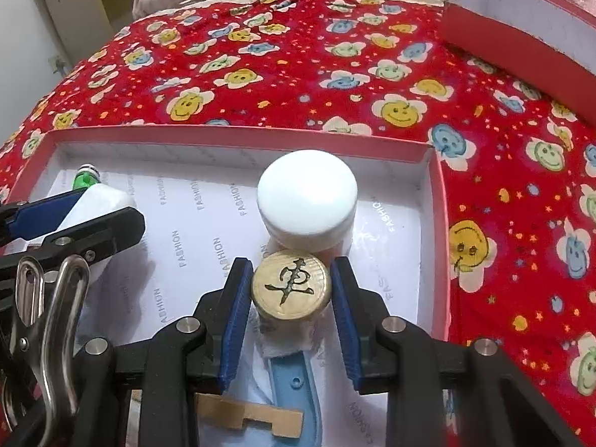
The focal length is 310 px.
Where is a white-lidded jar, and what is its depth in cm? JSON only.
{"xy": [305, 191], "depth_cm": 12.2}
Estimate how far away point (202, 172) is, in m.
0.187
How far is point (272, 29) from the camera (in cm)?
34.8
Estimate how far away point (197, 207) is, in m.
0.176
